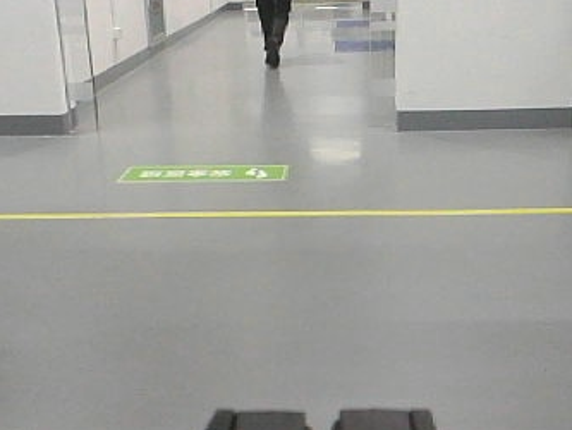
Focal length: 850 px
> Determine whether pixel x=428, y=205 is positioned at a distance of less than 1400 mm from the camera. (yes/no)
No.
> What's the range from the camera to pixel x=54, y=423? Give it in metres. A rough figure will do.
1.86 m.
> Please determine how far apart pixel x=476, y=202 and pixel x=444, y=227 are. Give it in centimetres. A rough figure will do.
34 cm.
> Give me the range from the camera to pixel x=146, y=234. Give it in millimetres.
3037 mm.
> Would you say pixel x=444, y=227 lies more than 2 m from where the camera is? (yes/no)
Yes.
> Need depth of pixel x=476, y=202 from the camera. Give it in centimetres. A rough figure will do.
328 cm.
